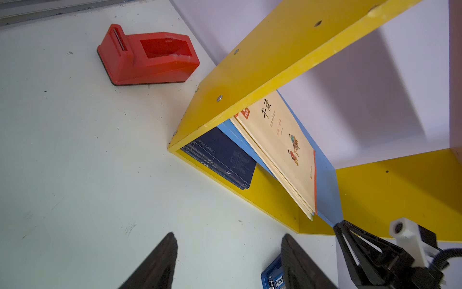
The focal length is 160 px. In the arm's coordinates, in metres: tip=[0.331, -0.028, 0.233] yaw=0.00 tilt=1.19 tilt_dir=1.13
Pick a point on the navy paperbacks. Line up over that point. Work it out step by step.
Navy paperbacks: at (225, 157)
Spot straight below the gripper: (116, 244)
Error right in the image ≈ 0.149 m
Error up in the image ≈ 0.158 m
Image right, in the arm's axes = (cos(yaw), sin(yaw)) = (cos(0.00), sin(0.00)) = (1.000, 0.000)
Image up, in the arm's axes = (-sin(yaw), cos(yaw)) = (0.000, 1.000)
Move = error right × image right + error up × image up = 0.149 × (1.000, 0.000) + 0.158 × (0.000, 1.000) = (0.149, 0.158) m
New position = tip + move = (0.331, -0.028) + (0.149, 0.158) = (0.480, 0.130) m
Length of the move = √(0.149² + 0.158²) = 0.217 m
Lined up to begin with (within 0.02 m)? 0.217 ≥ 0.02, so no
